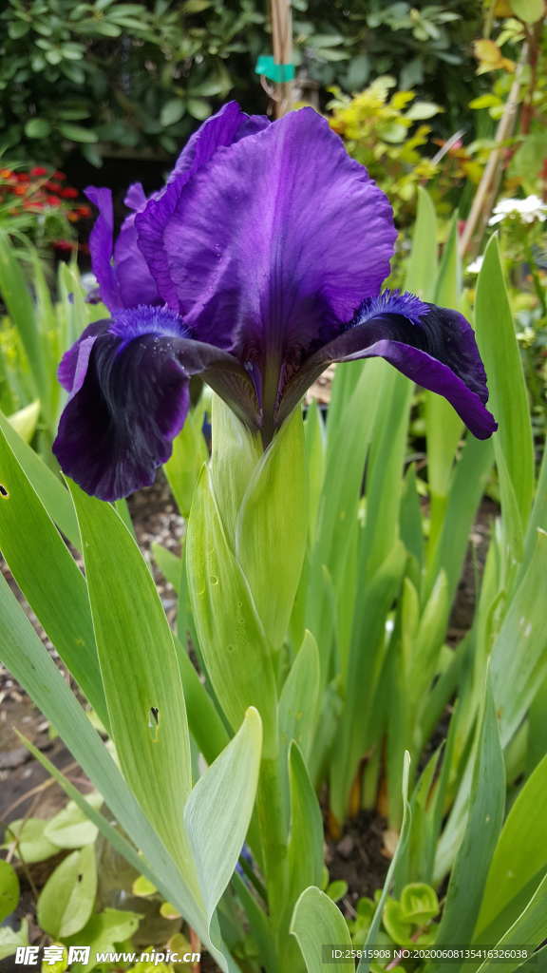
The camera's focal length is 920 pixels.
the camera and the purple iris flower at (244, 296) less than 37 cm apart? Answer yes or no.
yes
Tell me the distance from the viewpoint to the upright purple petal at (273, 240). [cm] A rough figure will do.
18
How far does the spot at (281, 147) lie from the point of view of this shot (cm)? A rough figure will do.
17
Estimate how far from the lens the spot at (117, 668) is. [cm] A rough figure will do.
18
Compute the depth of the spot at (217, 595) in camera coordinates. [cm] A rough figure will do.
19
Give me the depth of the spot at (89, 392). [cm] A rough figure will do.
17
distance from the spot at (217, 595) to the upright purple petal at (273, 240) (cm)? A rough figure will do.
7
